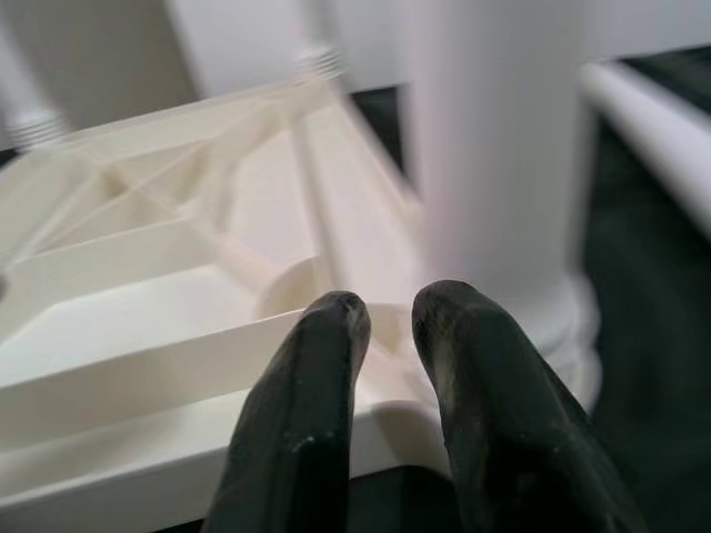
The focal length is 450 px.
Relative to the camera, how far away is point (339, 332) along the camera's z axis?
7.7 centimetres

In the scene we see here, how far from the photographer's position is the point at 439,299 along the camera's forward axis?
89mm

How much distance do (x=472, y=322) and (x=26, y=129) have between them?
577 mm

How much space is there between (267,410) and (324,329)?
0.058 ft

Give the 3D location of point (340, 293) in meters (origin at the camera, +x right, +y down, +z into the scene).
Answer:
(-0.003, 0.006, 0.093)

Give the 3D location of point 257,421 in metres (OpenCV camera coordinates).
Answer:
(-0.014, 0.022, 0.063)

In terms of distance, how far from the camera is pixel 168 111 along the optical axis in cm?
51.7

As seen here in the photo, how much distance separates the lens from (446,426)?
75 millimetres

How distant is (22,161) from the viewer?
0.452m

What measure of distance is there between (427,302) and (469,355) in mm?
24

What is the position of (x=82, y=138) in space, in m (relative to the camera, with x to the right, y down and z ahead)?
(-0.302, -0.139, 0.497)

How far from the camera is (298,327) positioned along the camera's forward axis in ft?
0.260

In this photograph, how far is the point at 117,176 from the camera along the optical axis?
15.06 inches

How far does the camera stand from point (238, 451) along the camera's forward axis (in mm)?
61

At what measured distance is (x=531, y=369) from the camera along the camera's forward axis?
2.52 inches
